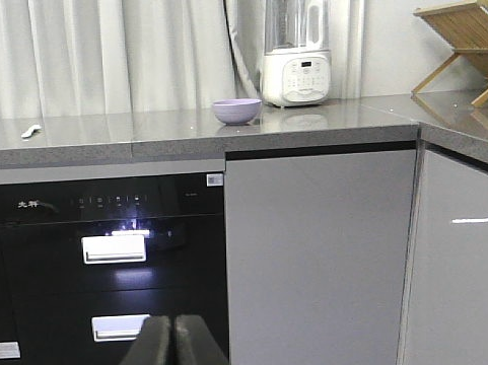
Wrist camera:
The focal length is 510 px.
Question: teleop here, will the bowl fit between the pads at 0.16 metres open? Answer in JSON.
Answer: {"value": true}

